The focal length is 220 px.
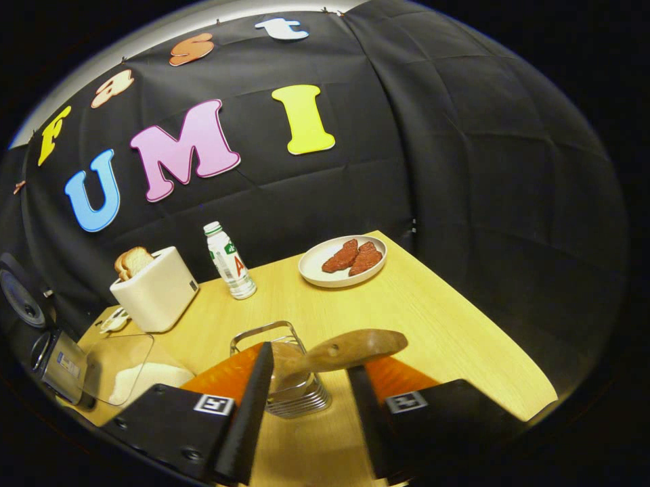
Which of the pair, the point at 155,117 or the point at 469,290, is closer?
the point at 155,117

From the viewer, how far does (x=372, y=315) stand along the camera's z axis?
1.063 feet

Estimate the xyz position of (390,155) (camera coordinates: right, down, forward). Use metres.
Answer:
(0.256, -0.380, 0.745)

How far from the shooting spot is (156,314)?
1.189 feet

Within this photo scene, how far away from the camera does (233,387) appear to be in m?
0.076

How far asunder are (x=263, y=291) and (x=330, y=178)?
47.7cm

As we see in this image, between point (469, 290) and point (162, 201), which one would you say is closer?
point (162, 201)

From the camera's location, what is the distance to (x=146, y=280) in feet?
1.184

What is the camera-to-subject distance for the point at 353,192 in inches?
29.73

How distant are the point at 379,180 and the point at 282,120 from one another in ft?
1.394

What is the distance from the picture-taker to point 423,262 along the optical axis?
887 mm

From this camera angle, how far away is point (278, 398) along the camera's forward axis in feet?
0.473

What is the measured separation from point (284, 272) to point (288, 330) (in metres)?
0.238

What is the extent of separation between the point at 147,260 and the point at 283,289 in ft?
1.207

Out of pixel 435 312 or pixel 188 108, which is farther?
pixel 188 108

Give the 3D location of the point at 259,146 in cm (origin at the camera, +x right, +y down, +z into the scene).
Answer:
(-20.5, -36.1, 61.8)

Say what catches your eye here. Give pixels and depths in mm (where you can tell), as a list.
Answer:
- clear box [120, 368]
- table [456, 325]: 246 mm
- holder [306, 402]: 159 mm
- spoon [347, 350]

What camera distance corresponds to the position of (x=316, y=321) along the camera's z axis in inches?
13.67
